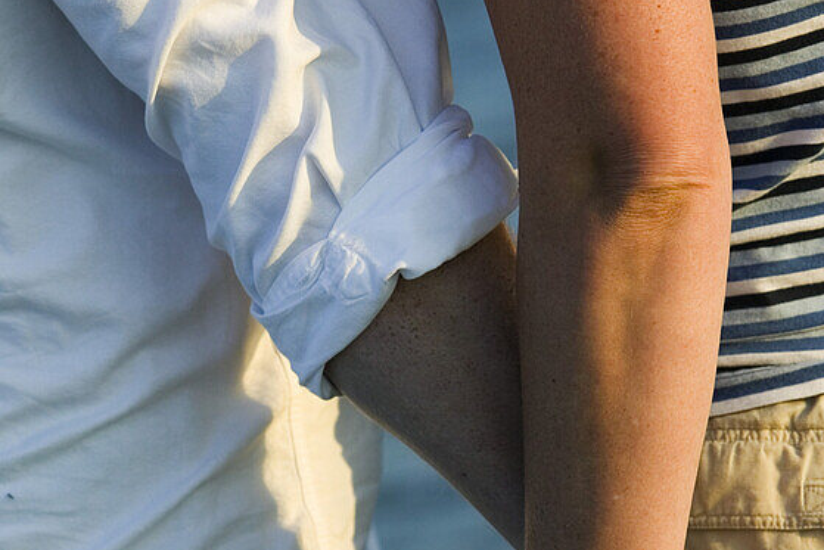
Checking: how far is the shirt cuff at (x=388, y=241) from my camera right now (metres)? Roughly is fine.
1.14 metres
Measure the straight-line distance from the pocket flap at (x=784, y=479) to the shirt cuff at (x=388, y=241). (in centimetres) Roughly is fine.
22 centimetres
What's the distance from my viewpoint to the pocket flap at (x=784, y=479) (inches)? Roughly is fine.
48 inches
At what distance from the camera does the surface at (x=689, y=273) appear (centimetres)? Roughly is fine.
111 centimetres
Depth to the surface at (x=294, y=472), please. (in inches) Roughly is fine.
52 inches
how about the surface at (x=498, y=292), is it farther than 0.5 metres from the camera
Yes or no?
Yes
